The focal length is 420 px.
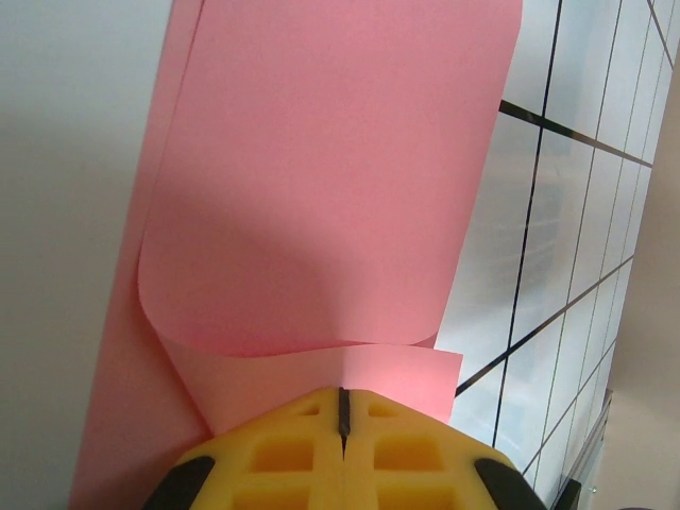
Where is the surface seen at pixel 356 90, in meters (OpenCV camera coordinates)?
(0.004, -0.033, 0.084)

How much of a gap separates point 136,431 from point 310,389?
0.116 feet

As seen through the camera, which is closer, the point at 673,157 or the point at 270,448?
the point at 270,448

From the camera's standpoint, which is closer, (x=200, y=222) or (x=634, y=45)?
(x=200, y=222)

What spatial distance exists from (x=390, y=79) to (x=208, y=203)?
52 mm

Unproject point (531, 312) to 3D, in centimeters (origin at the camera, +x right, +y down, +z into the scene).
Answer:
(9.5, 2.7, 20.6)

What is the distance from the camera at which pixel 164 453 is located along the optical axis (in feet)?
0.217

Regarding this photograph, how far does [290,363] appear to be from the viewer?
83 mm

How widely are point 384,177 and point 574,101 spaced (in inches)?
6.01

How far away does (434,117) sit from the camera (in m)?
0.107

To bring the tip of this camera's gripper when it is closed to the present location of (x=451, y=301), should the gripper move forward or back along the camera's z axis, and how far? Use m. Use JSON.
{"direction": "forward", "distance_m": 0.041}

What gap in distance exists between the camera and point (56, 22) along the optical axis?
0.153 ft

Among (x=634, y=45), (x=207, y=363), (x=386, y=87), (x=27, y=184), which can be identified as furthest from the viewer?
(x=634, y=45)

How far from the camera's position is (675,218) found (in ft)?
1.661

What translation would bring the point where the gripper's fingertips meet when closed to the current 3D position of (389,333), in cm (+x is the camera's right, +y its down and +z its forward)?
(1.2, -1.5, 1.5)

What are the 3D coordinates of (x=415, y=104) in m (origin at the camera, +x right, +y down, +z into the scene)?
(0.019, -0.037, 0.100)

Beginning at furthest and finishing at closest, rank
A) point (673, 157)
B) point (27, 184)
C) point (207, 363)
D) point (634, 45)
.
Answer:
point (673, 157), point (634, 45), point (207, 363), point (27, 184)

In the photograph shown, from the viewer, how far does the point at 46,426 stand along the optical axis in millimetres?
53

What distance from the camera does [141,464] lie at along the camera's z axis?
6.4 cm

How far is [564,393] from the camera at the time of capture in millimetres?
312

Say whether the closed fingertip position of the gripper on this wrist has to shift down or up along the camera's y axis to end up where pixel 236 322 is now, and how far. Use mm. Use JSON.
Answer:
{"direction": "up", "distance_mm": 23}

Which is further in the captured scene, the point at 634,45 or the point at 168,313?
the point at 634,45

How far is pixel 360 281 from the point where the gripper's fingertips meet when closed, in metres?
0.029

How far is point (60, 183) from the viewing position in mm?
50

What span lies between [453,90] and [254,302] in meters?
0.079

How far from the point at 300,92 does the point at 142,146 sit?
3.0cm

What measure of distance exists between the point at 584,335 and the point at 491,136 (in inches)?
10.38
